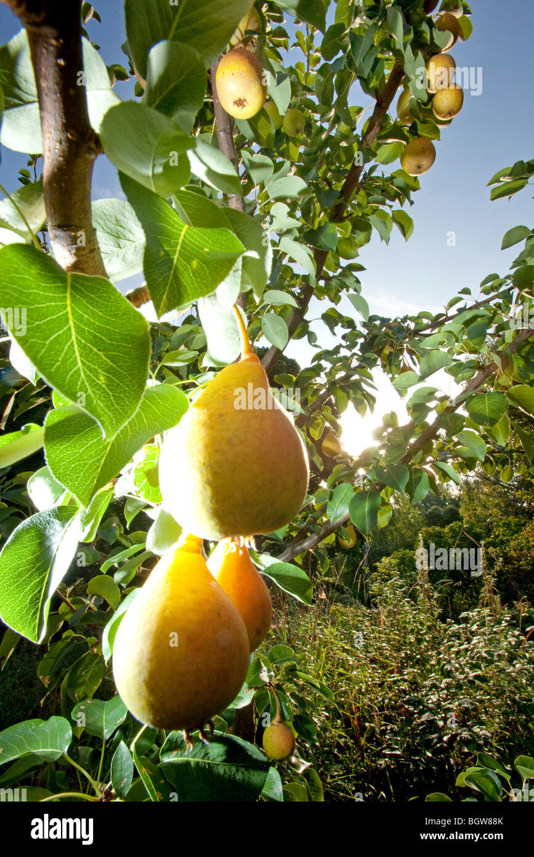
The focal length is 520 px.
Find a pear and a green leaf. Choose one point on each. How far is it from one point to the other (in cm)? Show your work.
Pear: pixel (235, 457), depth ≈ 23.8 cm
Green leaf: pixel (101, 452), depth ≈ 23.0 cm
Offset in the image plane ≈ 5.9 cm
Depth offset = 23.8 - 23.0 = 0.8 cm
Straight-line distance = √(offset in the image plane² + depth offset²) = √(5.9² + 0.8²) = 6.0 cm
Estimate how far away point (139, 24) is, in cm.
20.2
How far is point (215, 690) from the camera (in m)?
0.242
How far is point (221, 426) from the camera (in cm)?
24.6
